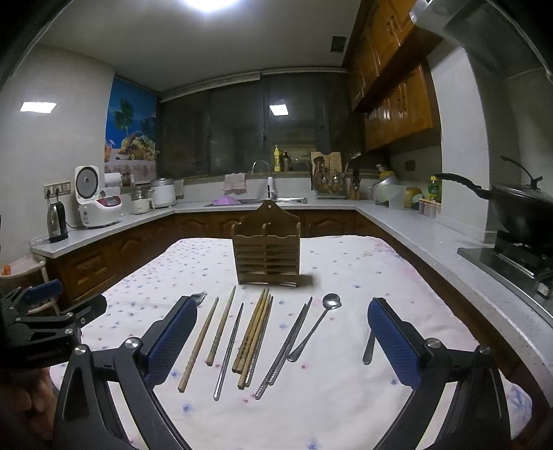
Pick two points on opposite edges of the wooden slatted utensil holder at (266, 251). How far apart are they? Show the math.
Physical size ≈ 15.0 cm
Opposite edges: (233, 251), (300, 240)
Size in the image = √((300 - 233)² + (251 - 240)²) = 68 px
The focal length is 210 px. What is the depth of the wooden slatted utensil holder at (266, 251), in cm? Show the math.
Distance from the camera = focal length · physical size / size in the image = 210 · 15.0 / 68 = 46.3 cm
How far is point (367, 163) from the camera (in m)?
1.95
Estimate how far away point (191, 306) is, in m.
0.10
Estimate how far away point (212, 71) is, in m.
1.72
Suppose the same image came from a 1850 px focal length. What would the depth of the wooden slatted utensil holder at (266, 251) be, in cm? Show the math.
Distance from the camera = focal length · physical size / size in the image = 1850 · 15.0 / 68 = 408.1 cm
